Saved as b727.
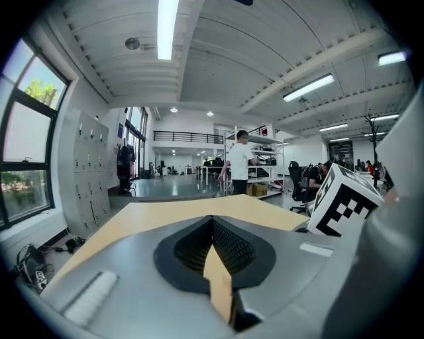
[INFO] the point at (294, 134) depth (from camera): 391 cm
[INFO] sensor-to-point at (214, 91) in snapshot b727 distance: 205 cm
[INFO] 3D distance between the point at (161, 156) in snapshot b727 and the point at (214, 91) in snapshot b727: 382 cm
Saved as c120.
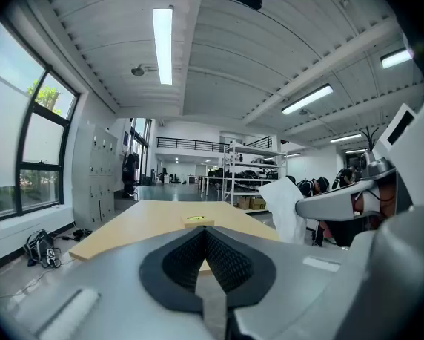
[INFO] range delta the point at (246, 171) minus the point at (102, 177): 140 cm
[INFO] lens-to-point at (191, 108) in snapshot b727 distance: 243 cm
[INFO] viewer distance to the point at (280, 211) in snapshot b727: 51 cm
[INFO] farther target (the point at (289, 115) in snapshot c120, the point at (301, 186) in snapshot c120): the point at (289, 115) in snapshot c120
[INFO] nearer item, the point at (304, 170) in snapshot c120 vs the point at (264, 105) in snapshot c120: the point at (264, 105) in snapshot c120
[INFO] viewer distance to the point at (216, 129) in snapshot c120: 516 cm
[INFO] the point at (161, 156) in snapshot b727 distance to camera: 461 cm
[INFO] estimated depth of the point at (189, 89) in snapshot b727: 196 cm
